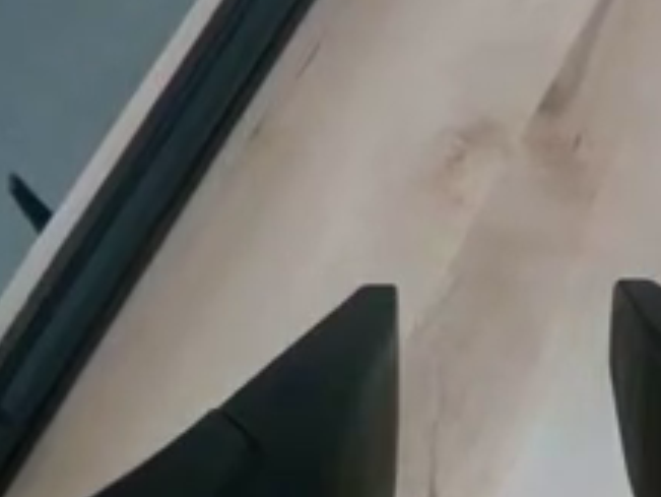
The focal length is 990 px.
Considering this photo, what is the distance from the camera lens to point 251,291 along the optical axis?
12.81 inches

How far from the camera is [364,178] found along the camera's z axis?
0.323m

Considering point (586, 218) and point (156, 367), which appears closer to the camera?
point (586, 218)

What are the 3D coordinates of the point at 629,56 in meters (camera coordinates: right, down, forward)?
(0.095, -0.061, 0.303)

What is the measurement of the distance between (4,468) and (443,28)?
200 mm

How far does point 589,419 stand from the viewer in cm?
27.5

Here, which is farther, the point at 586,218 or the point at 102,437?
the point at 102,437

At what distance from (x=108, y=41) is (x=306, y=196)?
133.4cm

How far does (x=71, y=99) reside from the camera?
61.66 inches

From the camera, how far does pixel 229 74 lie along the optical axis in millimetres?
343

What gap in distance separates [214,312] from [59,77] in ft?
4.442

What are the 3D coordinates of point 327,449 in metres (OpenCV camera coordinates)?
(0.000, 0.013, 0.069)

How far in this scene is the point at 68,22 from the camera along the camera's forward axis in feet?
5.321

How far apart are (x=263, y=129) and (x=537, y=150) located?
0.097 metres

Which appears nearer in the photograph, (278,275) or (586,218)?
(586,218)

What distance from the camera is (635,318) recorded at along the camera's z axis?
96 mm

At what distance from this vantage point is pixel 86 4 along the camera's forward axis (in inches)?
63.79

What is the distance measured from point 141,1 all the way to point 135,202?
132.1 cm

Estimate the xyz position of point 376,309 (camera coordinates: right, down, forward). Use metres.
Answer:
(0.005, 0.006, 0.099)

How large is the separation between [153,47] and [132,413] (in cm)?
128.5

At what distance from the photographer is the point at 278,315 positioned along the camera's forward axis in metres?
0.319
